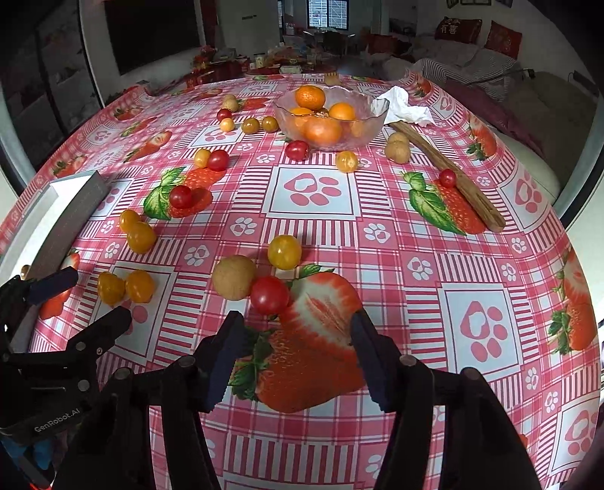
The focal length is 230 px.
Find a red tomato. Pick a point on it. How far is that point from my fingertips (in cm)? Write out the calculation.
Where the fingertips would meet: pixel (297, 321), depth ~ 12.9 cm
Red tomato: pixel (269, 293), depth ~ 12.0 cm
Ahead = object depth - fingertip depth = 12.0 - 12.9 = -0.9 cm
Right of the fingertips ~ -1.5 cm
Down from the fingertips ~ -1.8 cm
Straight-line distance = sqrt(ahead**2 + right**2 + down**2) = sqrt((-0.9)**2 + (-1.5)**2 + (-1.8)**2) = 2.5 cm
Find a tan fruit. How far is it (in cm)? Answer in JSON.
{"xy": [233, 274], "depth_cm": 12.2}
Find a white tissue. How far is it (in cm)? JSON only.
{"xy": [399, 111], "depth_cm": 26.0}
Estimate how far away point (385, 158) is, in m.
0.22
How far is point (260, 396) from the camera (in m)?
0.10
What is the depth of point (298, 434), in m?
0.09
